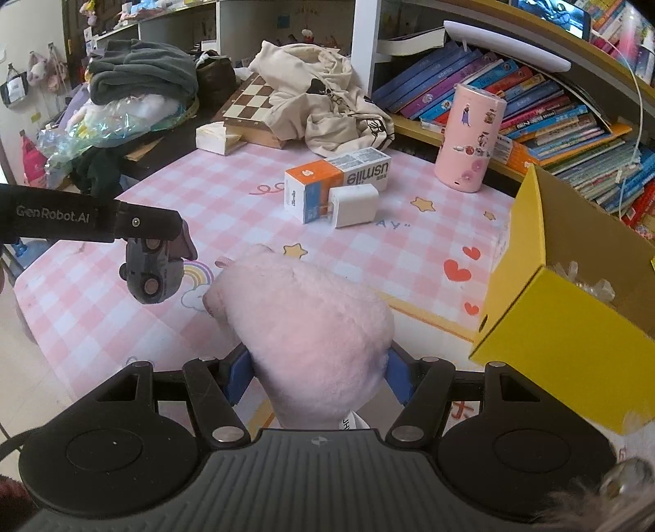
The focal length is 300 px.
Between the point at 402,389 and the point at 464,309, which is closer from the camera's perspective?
the point at 402,389

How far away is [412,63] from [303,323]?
603 mm

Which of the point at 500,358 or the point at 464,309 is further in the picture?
the point at 464,309

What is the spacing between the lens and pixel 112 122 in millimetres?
367

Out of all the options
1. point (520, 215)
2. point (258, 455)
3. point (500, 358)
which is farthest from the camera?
point (520, 215)

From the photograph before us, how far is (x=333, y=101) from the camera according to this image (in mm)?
464

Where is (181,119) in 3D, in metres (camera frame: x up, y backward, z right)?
(0.296, -0.498, -0.260)

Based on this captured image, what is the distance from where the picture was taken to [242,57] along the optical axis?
2.236 feet

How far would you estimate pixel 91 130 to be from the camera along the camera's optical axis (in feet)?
1.143

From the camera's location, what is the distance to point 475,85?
0.438 m

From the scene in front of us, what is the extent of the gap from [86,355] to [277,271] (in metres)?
0.226

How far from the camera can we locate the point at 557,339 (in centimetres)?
17.1

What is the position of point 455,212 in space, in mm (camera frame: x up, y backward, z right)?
(85, -398, 198)

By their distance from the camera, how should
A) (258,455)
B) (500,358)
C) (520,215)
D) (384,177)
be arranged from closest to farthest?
(258,455) < (500,358) < (520,215) < (384,177)

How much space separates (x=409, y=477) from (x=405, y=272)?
279mm

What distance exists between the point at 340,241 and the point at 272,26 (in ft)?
2.693

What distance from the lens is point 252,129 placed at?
1.553 feet

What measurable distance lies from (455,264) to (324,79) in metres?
0.365

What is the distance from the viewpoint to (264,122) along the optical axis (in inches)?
18.17

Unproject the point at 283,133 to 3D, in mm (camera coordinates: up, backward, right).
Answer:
(224, -456, -53)

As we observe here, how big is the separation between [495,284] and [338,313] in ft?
0.749

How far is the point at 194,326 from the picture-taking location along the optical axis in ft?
0.820
